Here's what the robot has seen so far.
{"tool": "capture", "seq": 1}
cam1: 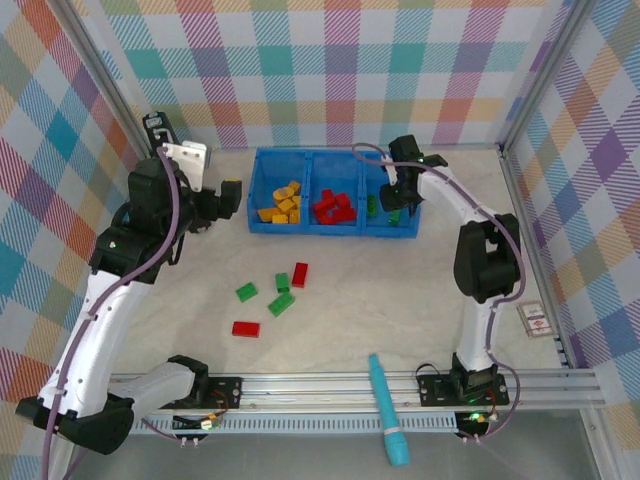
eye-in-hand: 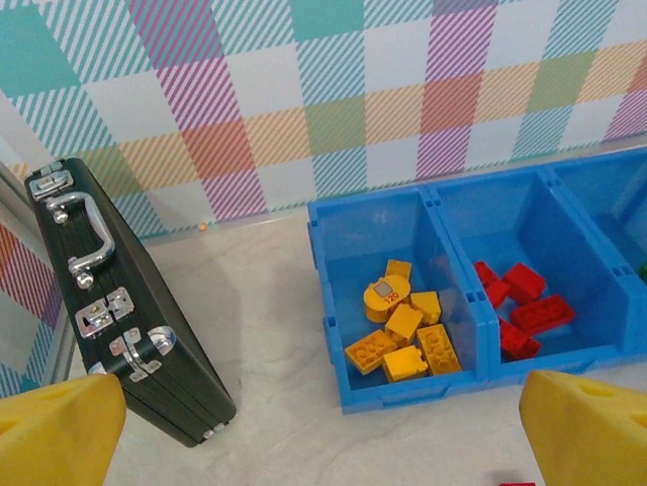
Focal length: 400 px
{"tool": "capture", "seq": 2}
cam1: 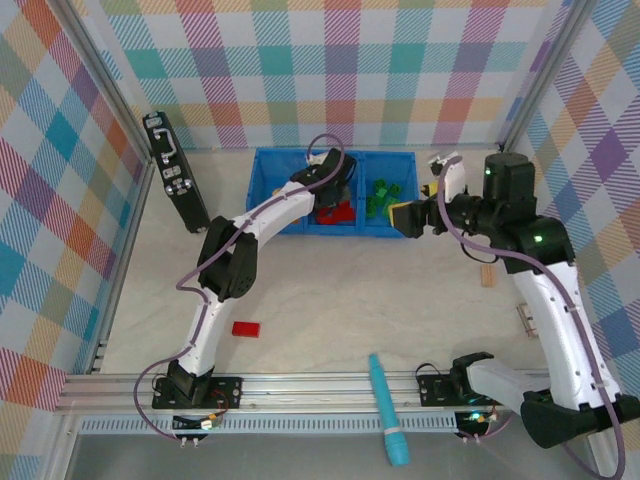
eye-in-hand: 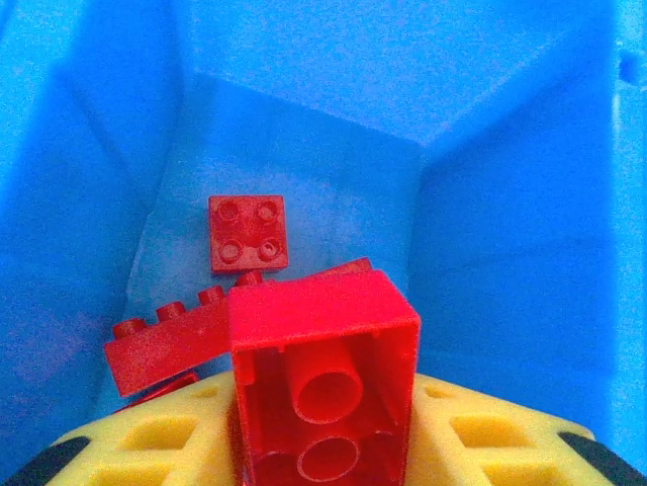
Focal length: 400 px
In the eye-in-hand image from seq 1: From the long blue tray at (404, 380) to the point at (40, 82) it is 55 cm.
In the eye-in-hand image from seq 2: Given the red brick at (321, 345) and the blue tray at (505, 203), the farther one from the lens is the blue tray.
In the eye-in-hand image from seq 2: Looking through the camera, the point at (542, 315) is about 12 cm away.
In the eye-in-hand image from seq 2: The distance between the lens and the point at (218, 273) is 17 cm.
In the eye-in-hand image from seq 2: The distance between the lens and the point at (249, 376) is 7 cm.
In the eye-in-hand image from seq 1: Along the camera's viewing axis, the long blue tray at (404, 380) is 44 cm out.
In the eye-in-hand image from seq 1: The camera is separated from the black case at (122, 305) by 31 cm.
